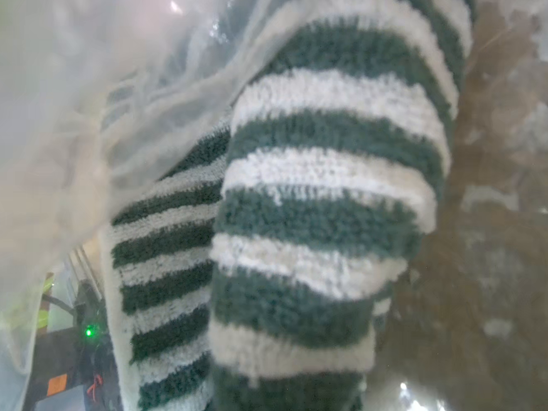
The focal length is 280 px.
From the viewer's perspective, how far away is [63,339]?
34.1 centimetres

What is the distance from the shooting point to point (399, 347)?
0.112 meters

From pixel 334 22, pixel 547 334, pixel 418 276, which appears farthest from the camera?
pixel 418 276

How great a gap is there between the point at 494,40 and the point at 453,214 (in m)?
0.056

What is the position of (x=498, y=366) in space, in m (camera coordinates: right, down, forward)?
(0.072, 0.048, 0.091)

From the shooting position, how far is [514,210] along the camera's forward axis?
0.287ft

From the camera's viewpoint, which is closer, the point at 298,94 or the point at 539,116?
the point at 298,94

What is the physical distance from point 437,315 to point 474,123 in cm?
6.5

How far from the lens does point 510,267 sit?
0.088m

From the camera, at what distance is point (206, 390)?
0.111 m

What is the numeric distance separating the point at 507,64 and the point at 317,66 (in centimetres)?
7.4

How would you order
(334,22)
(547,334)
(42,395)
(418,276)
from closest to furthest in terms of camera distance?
(334,22) < (547,334) < (418,276) < (42,395)

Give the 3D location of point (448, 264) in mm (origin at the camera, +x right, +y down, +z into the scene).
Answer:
(63, 19, 100)

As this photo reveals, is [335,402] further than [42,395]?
No

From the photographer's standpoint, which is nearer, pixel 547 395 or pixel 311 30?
pixel 311 30

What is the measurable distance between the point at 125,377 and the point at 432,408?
0.116 metres

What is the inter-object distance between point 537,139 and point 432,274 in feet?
0.170

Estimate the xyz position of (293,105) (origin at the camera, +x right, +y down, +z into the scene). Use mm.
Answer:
(4, -20, 60)

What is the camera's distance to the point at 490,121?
0.091 metres

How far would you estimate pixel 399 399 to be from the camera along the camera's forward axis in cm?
11.2

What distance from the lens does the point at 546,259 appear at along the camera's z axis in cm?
8.3

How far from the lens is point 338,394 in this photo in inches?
2.44

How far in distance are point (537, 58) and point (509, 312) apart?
74 millimetres
